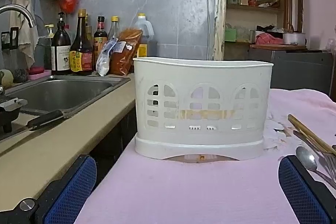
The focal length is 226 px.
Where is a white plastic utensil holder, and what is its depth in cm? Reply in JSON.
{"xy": [202, 108], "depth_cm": 27.3}
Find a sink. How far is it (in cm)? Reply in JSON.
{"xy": [62, 94], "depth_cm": 76.9}
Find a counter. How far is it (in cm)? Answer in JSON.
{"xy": [12, 161], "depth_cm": 22.3}
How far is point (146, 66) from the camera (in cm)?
27.3
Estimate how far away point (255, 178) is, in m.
0.249
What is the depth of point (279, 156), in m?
0.296
